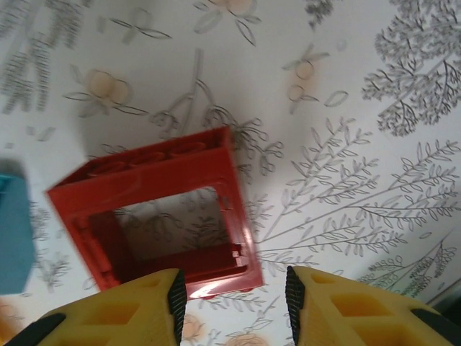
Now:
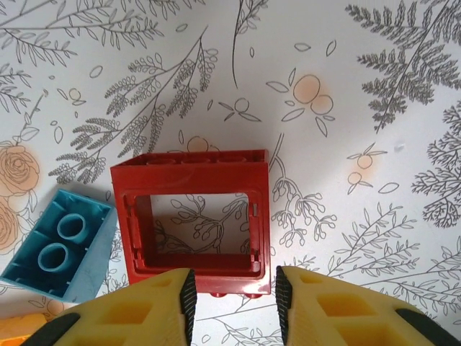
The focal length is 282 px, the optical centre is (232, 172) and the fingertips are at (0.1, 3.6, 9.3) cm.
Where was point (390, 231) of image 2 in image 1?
[345, 149]
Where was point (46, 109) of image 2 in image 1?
out of view
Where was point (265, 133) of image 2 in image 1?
[180, 53]
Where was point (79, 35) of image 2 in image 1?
out of view
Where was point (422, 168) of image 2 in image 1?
[371, 67]
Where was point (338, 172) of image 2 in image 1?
[276, 89]
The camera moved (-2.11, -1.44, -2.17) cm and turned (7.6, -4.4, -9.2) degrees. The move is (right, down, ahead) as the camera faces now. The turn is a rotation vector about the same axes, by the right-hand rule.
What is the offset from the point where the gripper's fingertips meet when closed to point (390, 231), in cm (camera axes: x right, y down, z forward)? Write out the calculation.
In image 1: (345, 149)
Lens distortion: small
With the camera's turn undone = (345, 149) rotated by (-7.6, 4.4, 9.2) degrees = (371, 207)
Disparity in y = 207 - 231 = -24 px
Pixels from centre = 207 - 172 = 35 px
Depth = (focal length · move down - pixels from centre · move ahead) / disparity = (282 · (-1.44) - 35 · (-2.17)) / (-24) = (-406.08 - (-75.95)) / (-24) = -330.13 / (-24) = 13.8 cm
Right of the camera = (x - centre x) · depth / focal length = (390 - 232) · 13.8 / 282 = 7.7 cm
Down from the camera = (y - centre y) · depth / focal length = (231 - 172) · 13.8 / 282 = 2.9 cm
Offset = (right, down, depth) - fingertips = (7.7, 2.9, 13.8) - (0.1, 3.6, 9.3) = (7.6, -0.7, 4.5) cm
Between the fingers? no
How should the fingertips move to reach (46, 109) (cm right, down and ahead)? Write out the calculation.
In image 1: out of view, so can't triangulate
Depth ≈ 14.4 cm
Right of the camera = (x - centre x) · depth / focal length = (46 - 232) · 14.4 / 282 = -9.5 cm
Down from the camera = (y - centre y) · depth / focal length = (109 - 172) · 14.4 / 282 = -3.2 cm
Offset = (right, down, depth) - fingertips = (-9.5, -3.2, 14.4) - (0.1, 3.6, 9.3) = (-9.6, -6.8, 5.1) cm
Between the fingers? no
